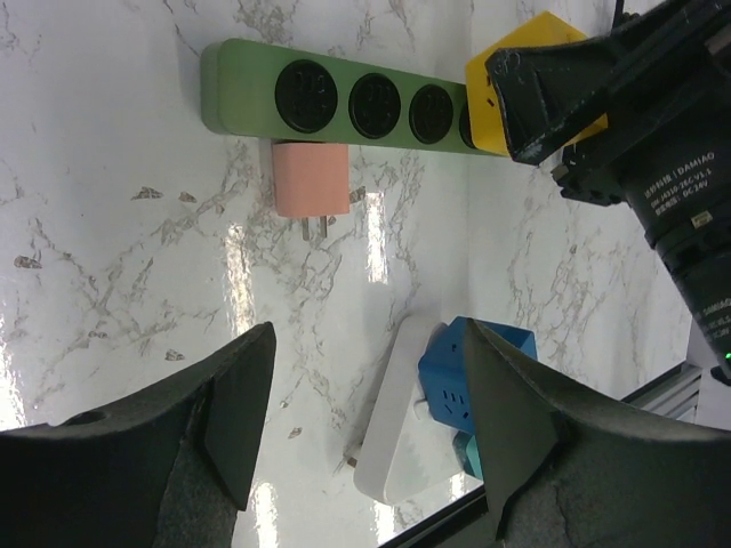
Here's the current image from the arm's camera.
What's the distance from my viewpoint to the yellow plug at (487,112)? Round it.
27 centimetres
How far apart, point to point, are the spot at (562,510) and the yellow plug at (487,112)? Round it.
25 centimetres
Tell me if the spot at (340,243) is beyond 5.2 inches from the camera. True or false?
true
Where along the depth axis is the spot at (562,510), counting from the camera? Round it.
7 centimetres
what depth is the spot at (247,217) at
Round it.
27 centimetres
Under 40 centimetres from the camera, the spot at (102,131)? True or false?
true
